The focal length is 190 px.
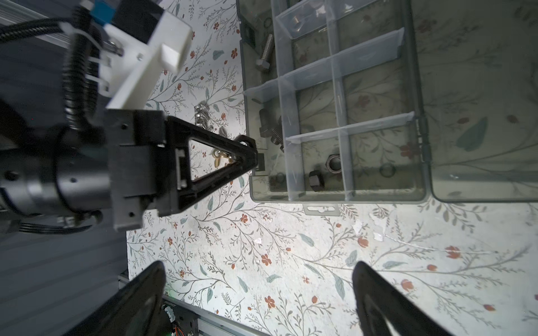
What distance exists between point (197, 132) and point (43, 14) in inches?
30.58

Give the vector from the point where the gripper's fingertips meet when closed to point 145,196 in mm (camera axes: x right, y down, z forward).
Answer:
(-68, -32, 19)

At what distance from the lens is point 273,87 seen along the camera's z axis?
0.260 meters

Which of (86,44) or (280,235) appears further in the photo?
(280,235)

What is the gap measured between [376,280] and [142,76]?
0.583ft

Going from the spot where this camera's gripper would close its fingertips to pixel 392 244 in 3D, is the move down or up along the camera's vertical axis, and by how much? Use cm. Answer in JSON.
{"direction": "down", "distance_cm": 3.7}

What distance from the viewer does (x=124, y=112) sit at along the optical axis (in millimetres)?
104

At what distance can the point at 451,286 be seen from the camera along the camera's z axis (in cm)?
19.3

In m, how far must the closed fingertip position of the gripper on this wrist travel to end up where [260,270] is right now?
0.257

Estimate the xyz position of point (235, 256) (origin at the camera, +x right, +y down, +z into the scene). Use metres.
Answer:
(-0.045, 0.161, 0.352)

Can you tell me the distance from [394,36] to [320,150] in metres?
0.136

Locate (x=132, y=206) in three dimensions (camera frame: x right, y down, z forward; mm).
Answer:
(-72, 23, 107)

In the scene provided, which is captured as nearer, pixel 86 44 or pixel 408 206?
pixel 86 44

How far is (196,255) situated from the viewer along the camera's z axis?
0.411m

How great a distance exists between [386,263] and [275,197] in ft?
0.497

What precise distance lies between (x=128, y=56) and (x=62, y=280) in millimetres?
718

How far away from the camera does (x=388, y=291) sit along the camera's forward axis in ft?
0.244

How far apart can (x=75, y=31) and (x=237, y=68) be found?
25.6 cm

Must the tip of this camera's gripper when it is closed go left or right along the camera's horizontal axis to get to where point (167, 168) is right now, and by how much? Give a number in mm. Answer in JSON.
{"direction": "left", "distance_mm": 58}

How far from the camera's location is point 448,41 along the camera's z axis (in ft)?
0.638

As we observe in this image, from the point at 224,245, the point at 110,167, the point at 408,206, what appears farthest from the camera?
the point at 224,245

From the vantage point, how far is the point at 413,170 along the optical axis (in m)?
0.208

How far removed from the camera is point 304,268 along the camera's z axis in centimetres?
27.9

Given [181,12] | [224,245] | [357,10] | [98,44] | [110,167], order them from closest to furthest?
1. [110,167]
2. [98,44]
3. [357,10]
4. [224,245]
5. [181,12]

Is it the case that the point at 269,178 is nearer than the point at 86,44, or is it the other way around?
the point at 86,44

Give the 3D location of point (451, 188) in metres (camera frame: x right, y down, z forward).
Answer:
(0.196, 0.024, 0.193)

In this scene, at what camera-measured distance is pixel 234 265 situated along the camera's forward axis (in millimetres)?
353
